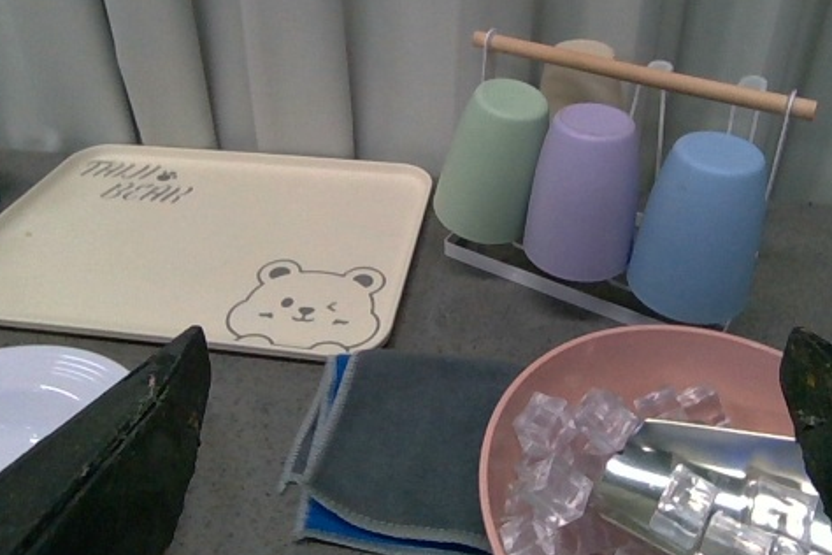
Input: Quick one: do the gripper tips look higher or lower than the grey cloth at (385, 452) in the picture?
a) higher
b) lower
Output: a
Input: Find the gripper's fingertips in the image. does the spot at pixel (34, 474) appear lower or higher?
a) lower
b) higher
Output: a
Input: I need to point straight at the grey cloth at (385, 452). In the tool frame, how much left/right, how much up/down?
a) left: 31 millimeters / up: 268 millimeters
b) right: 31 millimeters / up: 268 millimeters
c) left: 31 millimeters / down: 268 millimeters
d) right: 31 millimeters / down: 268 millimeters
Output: c
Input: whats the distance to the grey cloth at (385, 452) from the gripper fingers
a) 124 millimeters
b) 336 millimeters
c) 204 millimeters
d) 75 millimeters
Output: b
